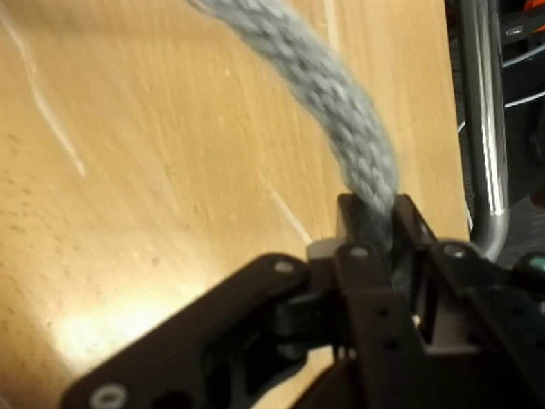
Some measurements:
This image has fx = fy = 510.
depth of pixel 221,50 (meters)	0.205
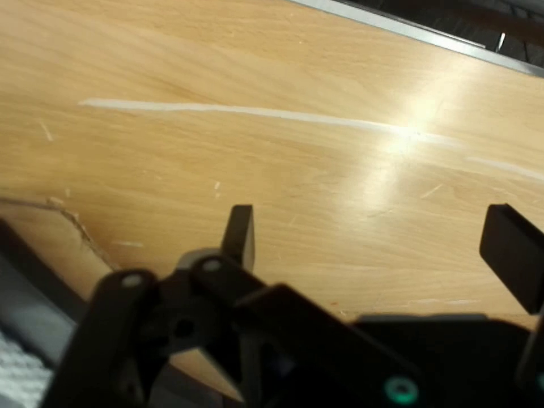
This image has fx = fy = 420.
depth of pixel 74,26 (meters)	0.225
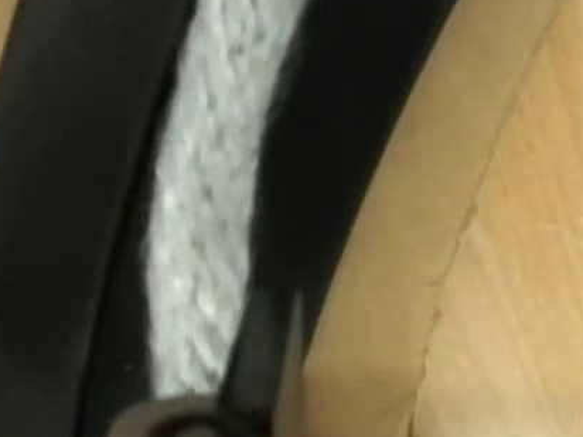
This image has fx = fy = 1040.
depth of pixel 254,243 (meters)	0.166
